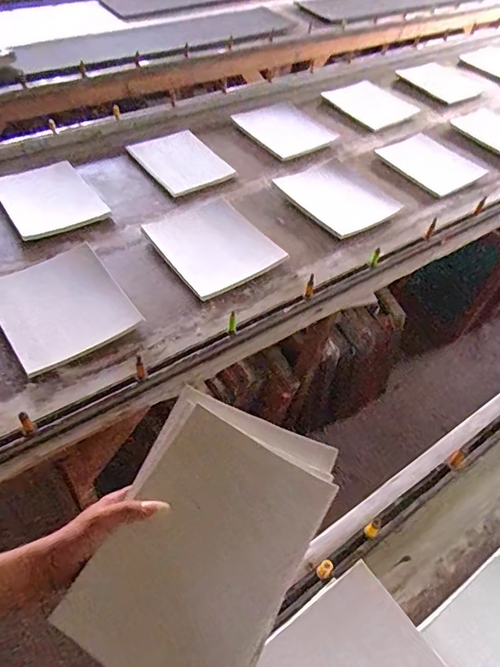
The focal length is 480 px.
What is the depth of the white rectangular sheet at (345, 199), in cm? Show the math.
Edge pixels: (272, 181), (402, 206)
Physical size ≈ 36.2 cm
Apparent size = sqrt((402 - 272)^2 + (206 - 181)^2) = 132 px
Depth = focal length * physical size / apparent size = 480 * 36.2 / 132 = 131.6 cm
